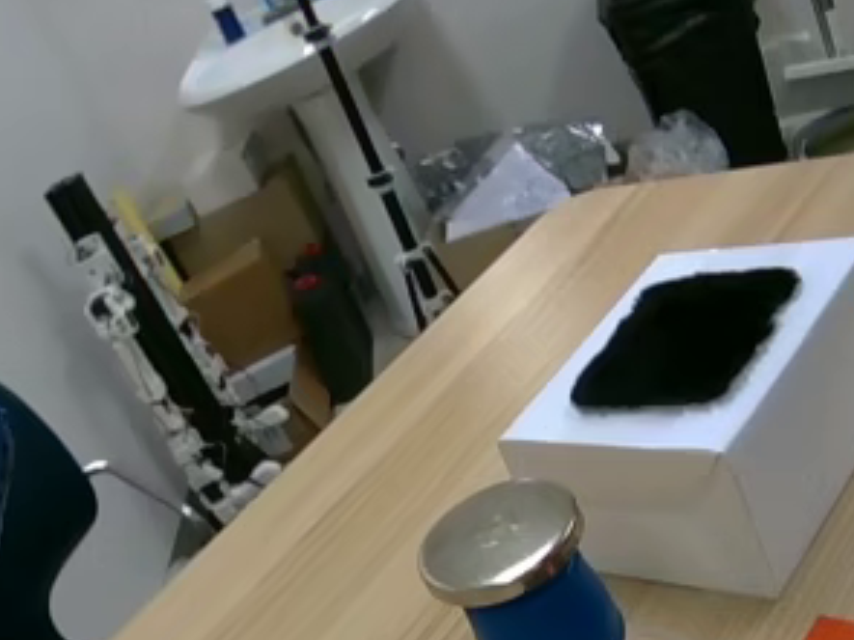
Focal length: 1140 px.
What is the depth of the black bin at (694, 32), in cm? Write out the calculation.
Physical size ≈ 27.7 cm
Edge pixels: (617, 46), (757, 21)
Apparent size = √((757 − 617)² + (46 − 21)²) = 142 px
Depth = focal length × physical size ÷ apparent size = 1140 × 27.7 ÷ 142 = 222.4 cm
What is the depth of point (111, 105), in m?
2.609
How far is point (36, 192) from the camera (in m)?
2.196
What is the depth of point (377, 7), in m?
2.199
